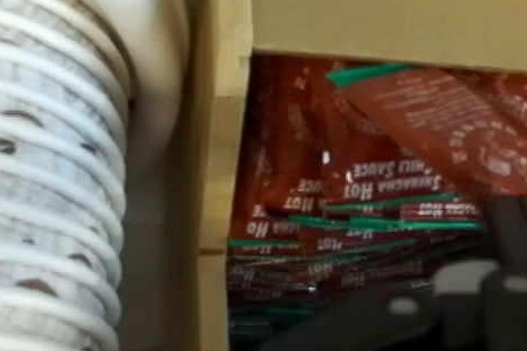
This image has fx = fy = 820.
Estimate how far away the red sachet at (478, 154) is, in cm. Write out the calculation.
True size ~ 2.3 cm
Opposite edges: (455, 185), (508, 117)
Apparent size = sqrt((508 - 455)**2 + (185 - 117)**2) = 86 px
Distance from the camera = focal length * true size / apparent size = 820 * 2.3 / 86 = 21.9 cm
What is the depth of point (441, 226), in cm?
22.2
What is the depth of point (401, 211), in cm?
21.6
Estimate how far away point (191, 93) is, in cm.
23.9
